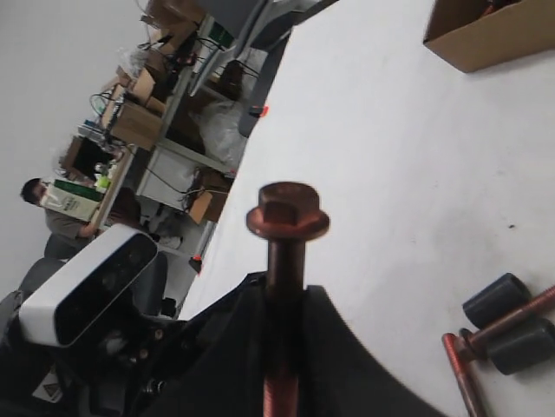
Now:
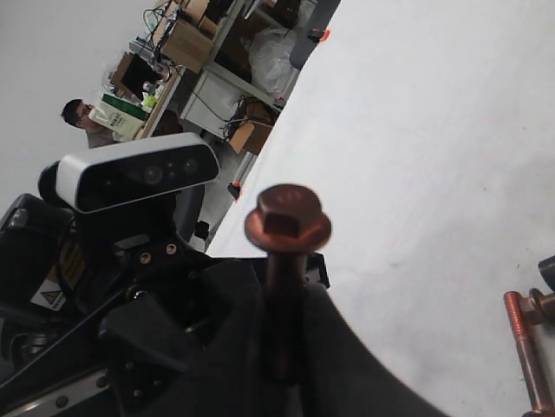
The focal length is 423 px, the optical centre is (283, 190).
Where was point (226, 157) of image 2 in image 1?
[187, 228]
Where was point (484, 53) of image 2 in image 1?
[397, 123]
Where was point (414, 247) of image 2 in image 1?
[363, 302]
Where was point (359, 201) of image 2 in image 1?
[312, 264]
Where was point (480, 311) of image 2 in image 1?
[425, 355]
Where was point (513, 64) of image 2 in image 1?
[420, 131]
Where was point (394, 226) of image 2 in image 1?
[344, 284]
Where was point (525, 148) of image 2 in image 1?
[440, 203]
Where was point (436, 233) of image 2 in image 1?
[380, 286]
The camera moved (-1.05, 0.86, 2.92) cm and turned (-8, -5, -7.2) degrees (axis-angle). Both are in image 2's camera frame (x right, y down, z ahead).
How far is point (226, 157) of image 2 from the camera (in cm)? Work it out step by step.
Match in image 1: (187, 228)
Lens distortion: small
Without the rotation = (187, 228) rotated by (8, 5, 7.2) degrees = (225, 159)
Parallax in y = 159 - 157 = 2 px, too small to triangulate
Depth: about 294.1 cm
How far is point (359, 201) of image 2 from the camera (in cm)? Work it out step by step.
Match in image 1: (312, 264)
Lens distortion: small
Without the rotation = (312, 264) rotated by (8, 5, 7.2) degrees = (343, 210)
Parallax in x = 343 - 359 = -16 px
Pixels from centre = 343 - 283 = 60 px
Depth = (focal length * move right - pixels from centre * move ahead) / parallax = (423 * (-1.05) - 60 * 2.92) / (-16) = (-444.15 - 175.2) / (-16) = -619.35 / (-16) = 38.7 cm
